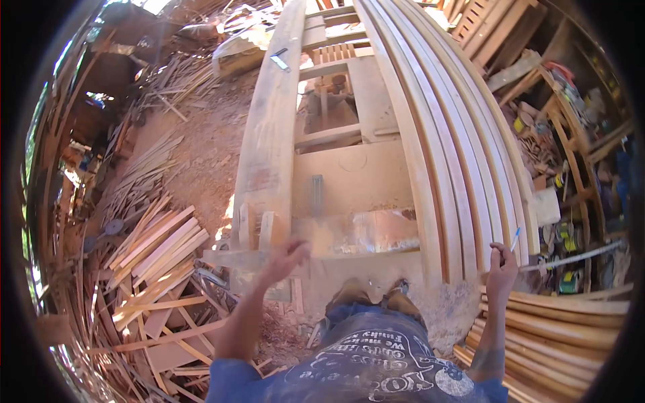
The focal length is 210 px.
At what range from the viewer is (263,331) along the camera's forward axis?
1.326 metres

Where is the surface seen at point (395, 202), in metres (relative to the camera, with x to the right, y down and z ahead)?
(0.203, -0.016, 0.609)

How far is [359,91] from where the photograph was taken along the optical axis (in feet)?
2.441

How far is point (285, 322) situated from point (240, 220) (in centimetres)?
108.5

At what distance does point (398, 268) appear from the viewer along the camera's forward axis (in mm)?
1285

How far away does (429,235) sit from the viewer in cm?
45.5

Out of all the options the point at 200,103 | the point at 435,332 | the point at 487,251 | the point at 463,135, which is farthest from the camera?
the point at 200,103

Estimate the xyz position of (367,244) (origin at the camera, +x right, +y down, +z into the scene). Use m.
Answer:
(0.108, 0.102, 0.567)

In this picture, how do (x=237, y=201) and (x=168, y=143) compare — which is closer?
(x=237, y=201)

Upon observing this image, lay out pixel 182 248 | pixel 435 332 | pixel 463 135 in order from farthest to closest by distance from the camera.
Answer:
pixel 182 248, pixel 435 332, pixel 463 135

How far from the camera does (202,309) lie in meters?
1.401

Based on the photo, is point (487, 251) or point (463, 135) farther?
point (463, 135)

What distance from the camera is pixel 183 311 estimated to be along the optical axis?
1274mm

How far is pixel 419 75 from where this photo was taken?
557 millimetres

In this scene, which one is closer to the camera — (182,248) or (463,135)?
(463,135)

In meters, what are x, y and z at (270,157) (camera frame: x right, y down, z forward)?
(-0.205, -0.177, 0.694)

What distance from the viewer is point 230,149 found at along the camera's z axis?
1.907m

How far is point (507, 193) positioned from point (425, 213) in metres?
0.266

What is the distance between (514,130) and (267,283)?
7.339 ft

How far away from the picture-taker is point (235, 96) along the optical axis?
7.143 ft

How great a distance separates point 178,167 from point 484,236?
2903 millimetres

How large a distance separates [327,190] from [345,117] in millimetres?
614

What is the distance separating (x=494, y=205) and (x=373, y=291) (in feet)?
3.602
